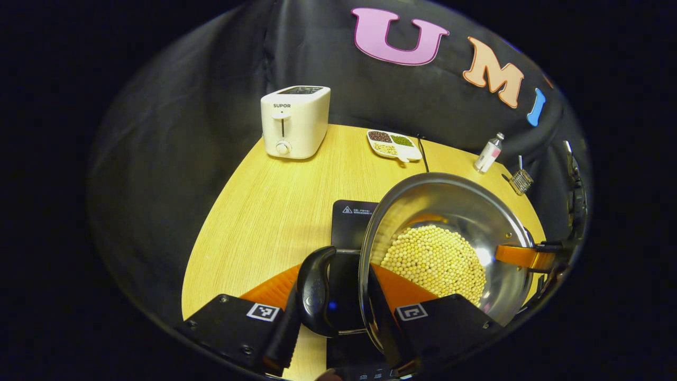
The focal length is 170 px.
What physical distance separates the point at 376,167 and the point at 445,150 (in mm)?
368

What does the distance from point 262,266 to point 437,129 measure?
28.83 inches

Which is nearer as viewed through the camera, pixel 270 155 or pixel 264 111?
pixel 264 111

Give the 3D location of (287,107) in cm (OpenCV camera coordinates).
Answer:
(-9.4, -18.5, 26.9)

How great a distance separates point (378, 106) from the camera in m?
0.533

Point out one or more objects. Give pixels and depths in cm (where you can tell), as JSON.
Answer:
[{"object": "bottle", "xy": [489, 152]}, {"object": "steel pot", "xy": [455, 211], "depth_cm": 19.4}, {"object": "wire holder", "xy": [520, 180]}, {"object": "black induction cooktop", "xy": [351, 217], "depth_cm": 23.4}, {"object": "round wooden table", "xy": [264, 211], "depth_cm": 27.3}, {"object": "white toaster", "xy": [294, 121], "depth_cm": 29.5}]

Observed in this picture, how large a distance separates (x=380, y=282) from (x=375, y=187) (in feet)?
0.875

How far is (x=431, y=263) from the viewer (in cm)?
16.1

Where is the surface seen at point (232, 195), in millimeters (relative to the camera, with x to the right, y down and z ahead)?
(-208, 3, 288)

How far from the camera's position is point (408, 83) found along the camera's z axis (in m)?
0.431

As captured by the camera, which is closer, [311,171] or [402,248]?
[402,248]

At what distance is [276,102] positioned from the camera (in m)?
0.262

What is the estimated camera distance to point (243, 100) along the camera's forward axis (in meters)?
0.384

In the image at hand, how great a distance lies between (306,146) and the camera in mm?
352

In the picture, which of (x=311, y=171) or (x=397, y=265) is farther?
(x=311, y=171)

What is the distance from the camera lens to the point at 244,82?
0.349 m

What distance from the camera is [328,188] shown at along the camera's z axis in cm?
33.1

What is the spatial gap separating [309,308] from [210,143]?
1.455 feet
